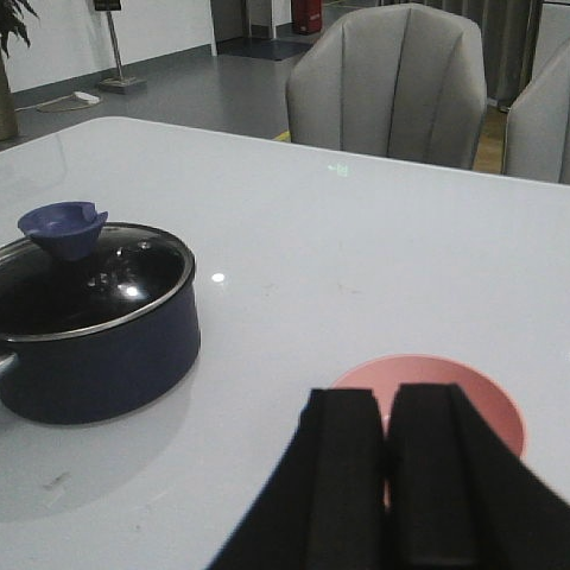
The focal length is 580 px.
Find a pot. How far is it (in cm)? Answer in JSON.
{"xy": [96, 329], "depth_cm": 38.9}
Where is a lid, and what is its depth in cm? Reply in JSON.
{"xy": [51, 297], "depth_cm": 41.0}
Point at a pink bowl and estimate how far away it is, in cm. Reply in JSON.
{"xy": [381, 374], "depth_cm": 41.7}
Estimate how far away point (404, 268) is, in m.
0.649
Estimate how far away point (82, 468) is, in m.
0.404
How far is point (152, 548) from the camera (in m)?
0.355
